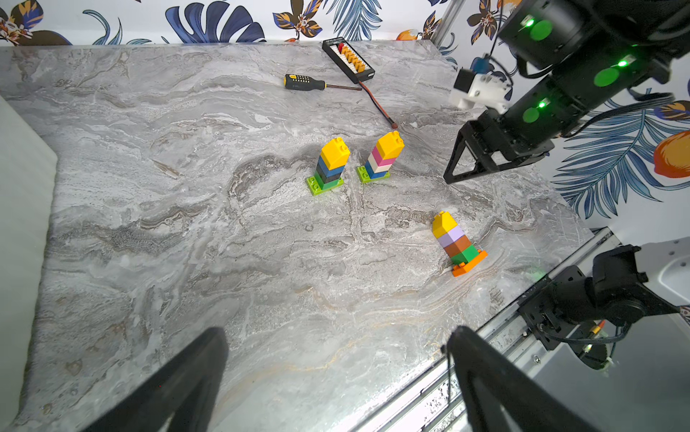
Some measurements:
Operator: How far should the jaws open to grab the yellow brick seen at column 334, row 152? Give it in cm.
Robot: 4.1 centimeters
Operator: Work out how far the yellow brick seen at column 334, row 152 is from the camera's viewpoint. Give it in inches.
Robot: 14.5 inches
